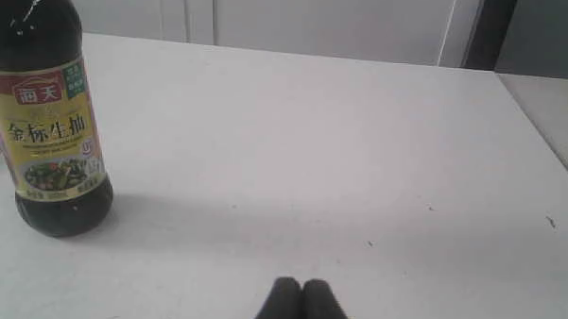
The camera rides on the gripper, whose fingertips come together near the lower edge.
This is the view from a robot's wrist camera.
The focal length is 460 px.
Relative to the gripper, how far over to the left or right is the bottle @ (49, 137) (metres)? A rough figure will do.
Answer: Left 0.16 metres
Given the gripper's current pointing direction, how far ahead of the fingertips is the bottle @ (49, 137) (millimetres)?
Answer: 193 millimetres
